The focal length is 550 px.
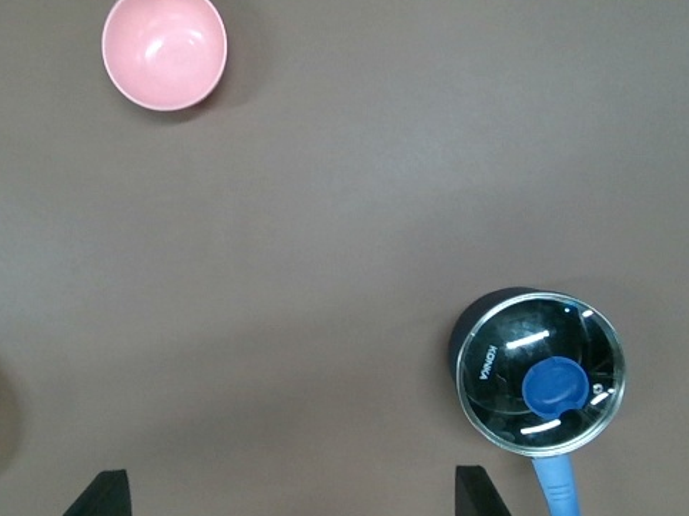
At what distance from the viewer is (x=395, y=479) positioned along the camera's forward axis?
65.9 cm

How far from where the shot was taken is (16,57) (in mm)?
648

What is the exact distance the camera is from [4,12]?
645 mm

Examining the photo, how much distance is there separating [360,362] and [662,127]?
0.432 m

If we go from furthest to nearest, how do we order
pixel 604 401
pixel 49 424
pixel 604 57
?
pixel 49 424 → pixel 604 57 → pixel 604 401

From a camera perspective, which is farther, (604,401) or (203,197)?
(203,197)

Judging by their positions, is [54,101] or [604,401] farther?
[54,101]

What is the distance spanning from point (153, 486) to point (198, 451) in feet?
0.252

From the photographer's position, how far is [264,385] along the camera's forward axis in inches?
25.91

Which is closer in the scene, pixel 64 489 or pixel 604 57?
pixel 604 57

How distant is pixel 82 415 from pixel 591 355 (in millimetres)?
595

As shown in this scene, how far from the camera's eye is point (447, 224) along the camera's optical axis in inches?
25.21

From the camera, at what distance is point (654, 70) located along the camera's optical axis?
0.622 metres

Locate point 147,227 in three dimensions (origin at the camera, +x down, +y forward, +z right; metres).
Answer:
(-0.036, 0.653, -0.235)

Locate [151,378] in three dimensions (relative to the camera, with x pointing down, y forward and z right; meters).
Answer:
(0.148, 0.664, -0.236)

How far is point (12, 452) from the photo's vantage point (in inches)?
26.61

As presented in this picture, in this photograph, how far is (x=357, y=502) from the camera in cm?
66.2

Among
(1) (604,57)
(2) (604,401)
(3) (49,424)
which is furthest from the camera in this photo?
(3) (49,424)

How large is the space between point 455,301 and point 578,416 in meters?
0.177

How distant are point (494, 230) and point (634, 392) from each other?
9.91 inches

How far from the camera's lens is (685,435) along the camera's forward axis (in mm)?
644

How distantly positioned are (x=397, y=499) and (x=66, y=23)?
690 millimetres

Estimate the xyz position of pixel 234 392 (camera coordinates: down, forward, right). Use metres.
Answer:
(0.164, 0.660, -0.133)
